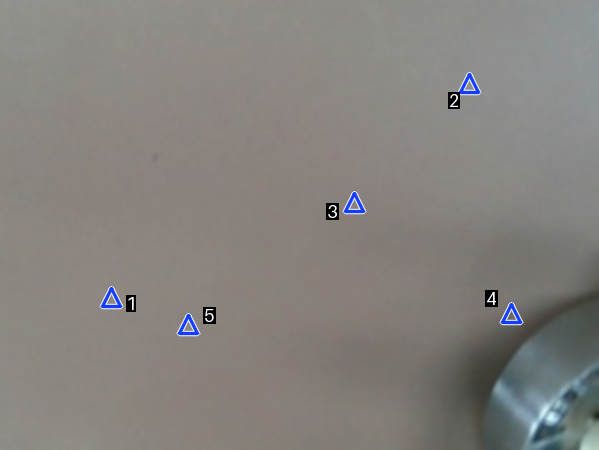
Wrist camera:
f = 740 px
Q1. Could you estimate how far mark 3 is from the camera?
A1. Roughly 0.553 m from the viewpoint.

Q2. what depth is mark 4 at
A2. I'd say 0.588 m.

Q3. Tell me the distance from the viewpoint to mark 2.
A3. Roughly 0.537 m from the viewpoint.

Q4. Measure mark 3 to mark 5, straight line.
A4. My estimate is 0.158 m.

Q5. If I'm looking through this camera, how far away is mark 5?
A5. Looks like 0.569 m.

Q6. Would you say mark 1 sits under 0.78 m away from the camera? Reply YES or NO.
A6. YES

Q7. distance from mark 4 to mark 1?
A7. That's roughly 0.308 m.

